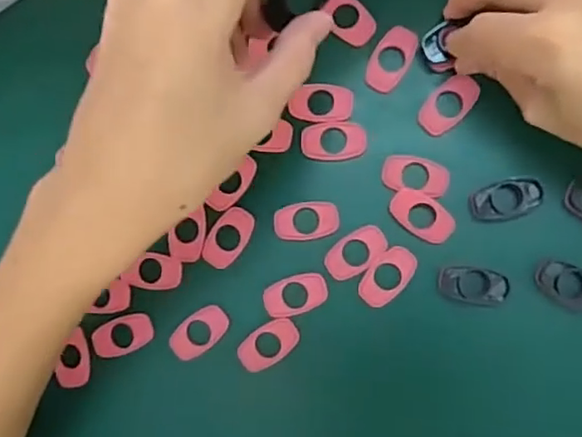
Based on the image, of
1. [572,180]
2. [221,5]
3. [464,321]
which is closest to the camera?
[221,5]

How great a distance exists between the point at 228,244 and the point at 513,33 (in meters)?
0.166

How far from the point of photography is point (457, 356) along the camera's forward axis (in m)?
0.387

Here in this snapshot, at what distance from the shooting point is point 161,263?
315mm

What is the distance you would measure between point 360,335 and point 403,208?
12.8 centimetres

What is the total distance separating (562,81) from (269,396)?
0.820 ft

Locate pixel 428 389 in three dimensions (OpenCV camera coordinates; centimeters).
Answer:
(8.9, 11.0, 38.7)

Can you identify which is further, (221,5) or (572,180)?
(572,180)

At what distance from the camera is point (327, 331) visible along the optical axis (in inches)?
15.35

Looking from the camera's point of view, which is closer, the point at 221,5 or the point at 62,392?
the point at 221,5

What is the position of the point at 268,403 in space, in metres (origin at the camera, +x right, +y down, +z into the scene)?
(-0.014, 0.115, 0.374)

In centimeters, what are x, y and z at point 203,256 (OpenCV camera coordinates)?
(-4.5, 2.0, 31.1)

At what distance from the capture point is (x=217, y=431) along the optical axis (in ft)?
1.165

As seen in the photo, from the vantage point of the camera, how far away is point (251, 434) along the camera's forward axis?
36.5 cm

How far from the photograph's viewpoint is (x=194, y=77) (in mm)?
189

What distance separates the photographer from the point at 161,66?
184mm

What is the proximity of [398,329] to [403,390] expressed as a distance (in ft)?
0.127

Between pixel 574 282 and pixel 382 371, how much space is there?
0.466 feet

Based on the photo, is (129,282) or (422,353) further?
(422,353)

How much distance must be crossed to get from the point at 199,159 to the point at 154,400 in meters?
0.186

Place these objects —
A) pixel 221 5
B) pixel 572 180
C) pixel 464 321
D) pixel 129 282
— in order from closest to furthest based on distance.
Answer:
pixel 221 5, pixel 572 180, pixel 129 282, pixel 464 321

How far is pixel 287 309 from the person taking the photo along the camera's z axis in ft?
1.007

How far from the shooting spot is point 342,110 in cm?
30.6
